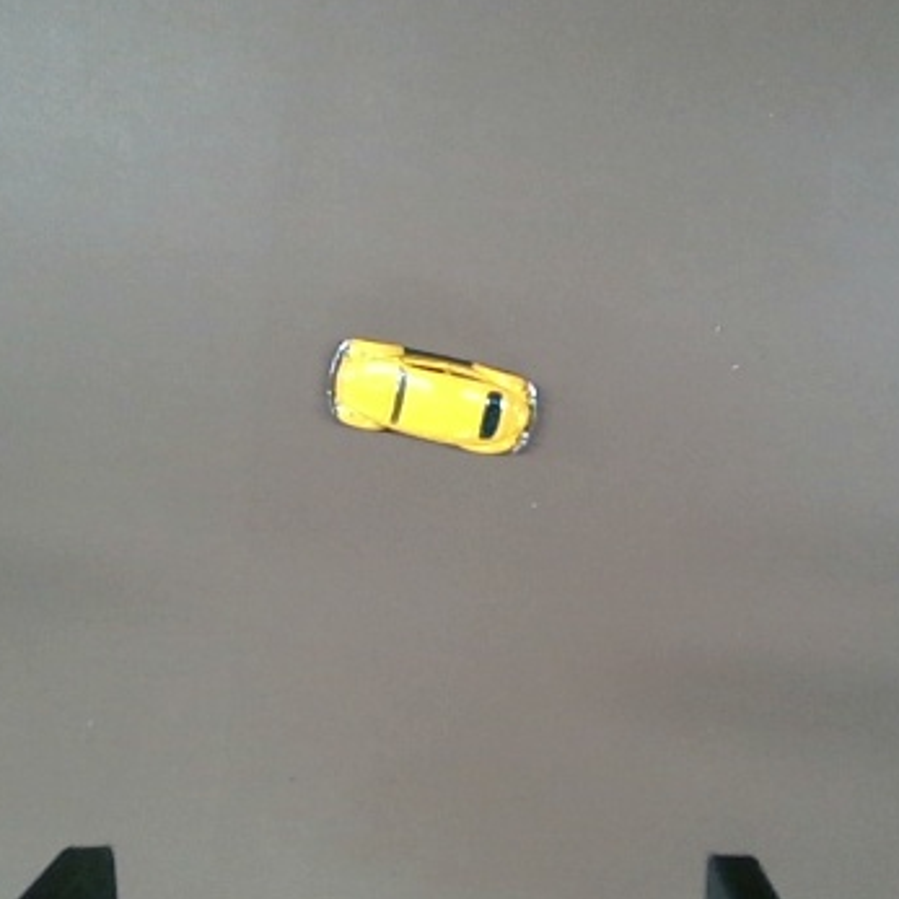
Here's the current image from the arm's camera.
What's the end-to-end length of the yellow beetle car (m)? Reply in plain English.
Roughly 0.113 m.

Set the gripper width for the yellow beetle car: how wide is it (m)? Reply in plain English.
About 0.046 m across.

